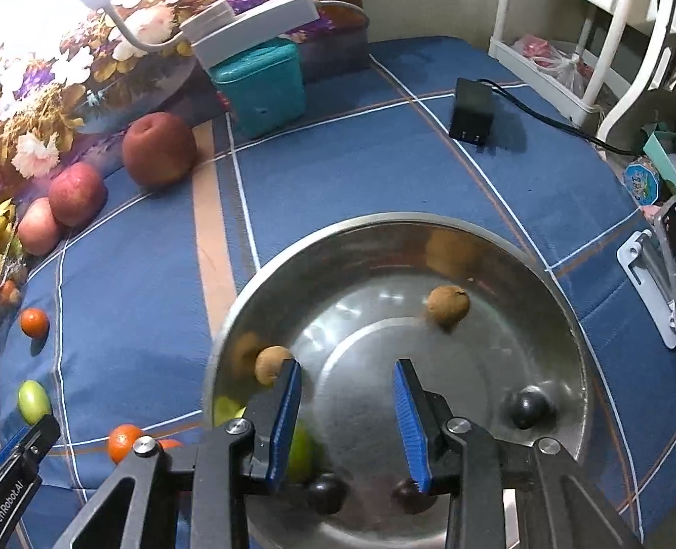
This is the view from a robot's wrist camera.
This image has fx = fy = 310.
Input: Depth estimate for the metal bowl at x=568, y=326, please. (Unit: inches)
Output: I'd estimate 5.9 in.
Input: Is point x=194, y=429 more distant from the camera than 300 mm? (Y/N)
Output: N
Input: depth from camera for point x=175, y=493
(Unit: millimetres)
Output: Close to 59 mm.
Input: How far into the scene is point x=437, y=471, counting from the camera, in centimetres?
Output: Roughly 6.2 cm.
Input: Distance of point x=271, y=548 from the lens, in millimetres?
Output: Maybe 116 mm.
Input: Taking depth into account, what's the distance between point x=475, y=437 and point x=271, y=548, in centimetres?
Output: Somewhere around 13.7 cm.
